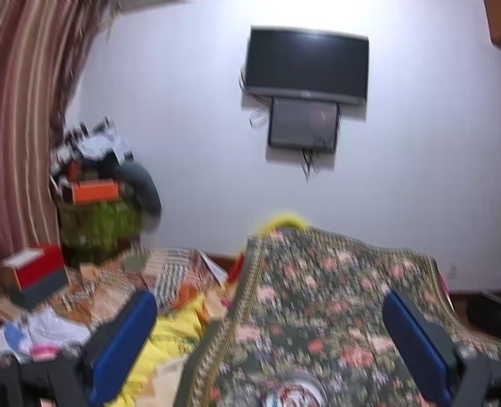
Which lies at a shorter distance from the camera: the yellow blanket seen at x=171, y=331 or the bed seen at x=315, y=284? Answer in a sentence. Pretty sure it's the yellow blanket.
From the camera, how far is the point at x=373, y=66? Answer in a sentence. It's about 146 centimetres away.
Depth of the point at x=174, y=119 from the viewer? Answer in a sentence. That's 171 centimetres.
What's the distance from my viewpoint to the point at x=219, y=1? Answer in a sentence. It's about 153 centimetres away.
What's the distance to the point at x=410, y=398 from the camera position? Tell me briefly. 31 centimetres.
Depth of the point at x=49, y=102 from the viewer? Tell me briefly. 139 centimetres.
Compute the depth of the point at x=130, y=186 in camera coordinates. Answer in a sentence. It's 159 centimetres away.
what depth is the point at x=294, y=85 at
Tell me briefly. Maybe 150 centimetres.
